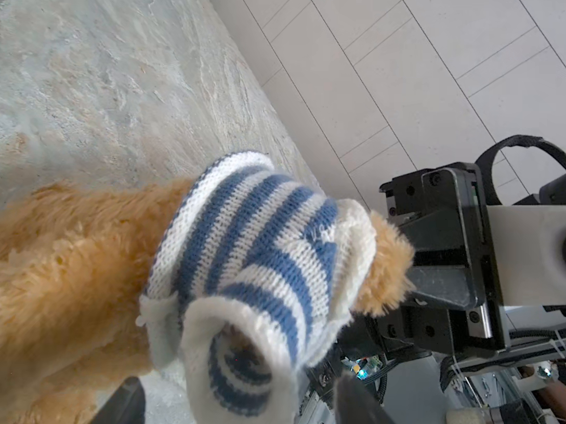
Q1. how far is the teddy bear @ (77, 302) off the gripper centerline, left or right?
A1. 5.7 cm to the left.

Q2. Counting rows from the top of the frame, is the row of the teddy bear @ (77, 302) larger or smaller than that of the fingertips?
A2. The row number is smaller for the teddy bear @ (77, 302).

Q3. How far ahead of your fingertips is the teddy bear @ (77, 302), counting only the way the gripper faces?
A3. 3.6 cm along the approach axis.

